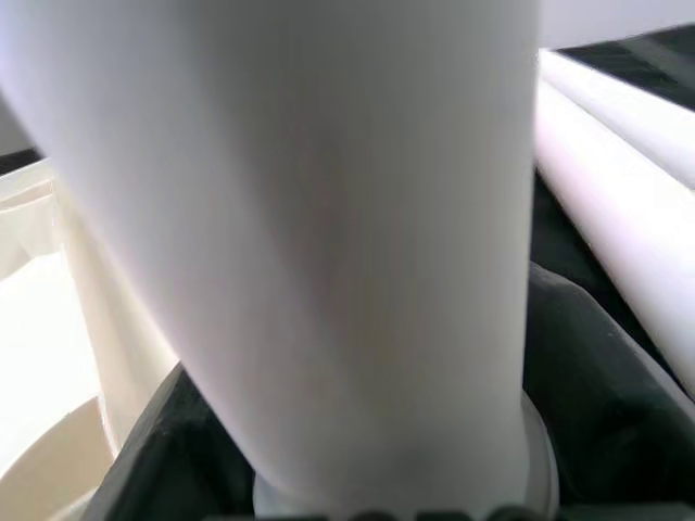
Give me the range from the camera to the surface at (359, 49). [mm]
43 mm

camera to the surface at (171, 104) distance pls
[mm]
47 mm

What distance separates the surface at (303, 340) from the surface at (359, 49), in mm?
37 mm

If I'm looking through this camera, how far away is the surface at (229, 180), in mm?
50 mm

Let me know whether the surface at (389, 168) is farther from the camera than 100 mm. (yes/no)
No

